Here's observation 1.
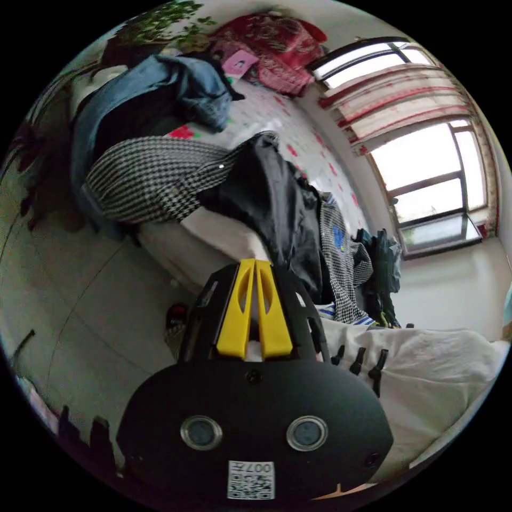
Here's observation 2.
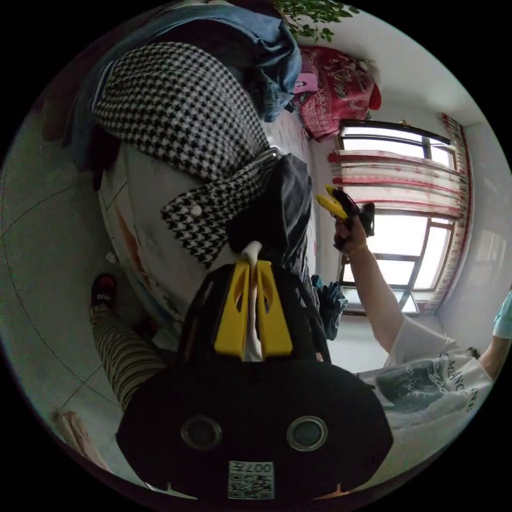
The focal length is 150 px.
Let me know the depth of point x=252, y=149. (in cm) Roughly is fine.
approximately 19 cm
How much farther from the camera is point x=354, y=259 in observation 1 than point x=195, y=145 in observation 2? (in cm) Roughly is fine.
54 cm
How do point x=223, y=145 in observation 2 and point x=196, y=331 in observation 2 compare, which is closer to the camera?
point x=196, y=331 in observation 2
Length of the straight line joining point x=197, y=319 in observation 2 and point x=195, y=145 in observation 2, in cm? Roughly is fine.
approximately 15 cm
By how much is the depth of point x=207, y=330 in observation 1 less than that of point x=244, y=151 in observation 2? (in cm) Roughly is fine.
11 cm
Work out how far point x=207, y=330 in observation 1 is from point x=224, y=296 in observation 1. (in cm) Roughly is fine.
approximately 2 cm
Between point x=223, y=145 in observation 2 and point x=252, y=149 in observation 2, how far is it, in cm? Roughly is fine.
approximately 7 cm
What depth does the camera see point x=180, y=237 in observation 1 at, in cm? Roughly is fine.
approximately 24 cm
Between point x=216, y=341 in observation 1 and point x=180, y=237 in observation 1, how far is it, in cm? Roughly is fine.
approximately 22 cm
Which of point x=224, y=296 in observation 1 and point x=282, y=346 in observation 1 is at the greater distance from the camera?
point x=224, y=296 in observation 1
